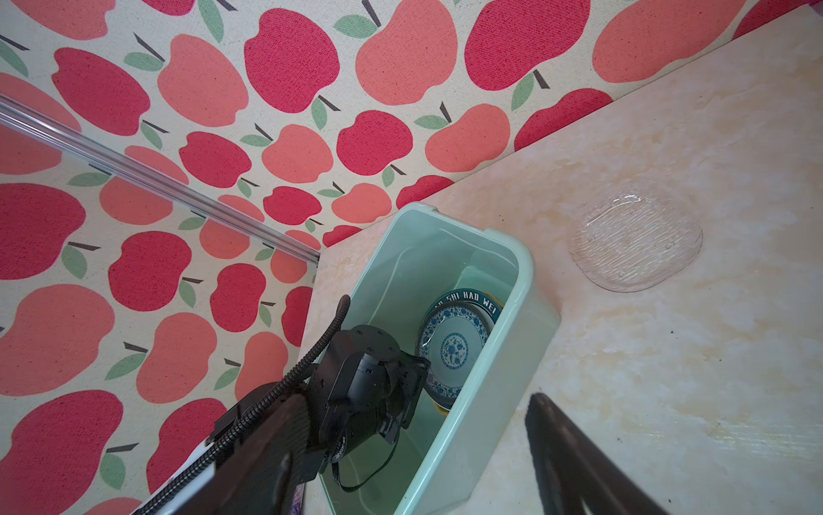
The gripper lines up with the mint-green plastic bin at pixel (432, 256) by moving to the right.
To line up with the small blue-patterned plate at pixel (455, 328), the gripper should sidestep right.
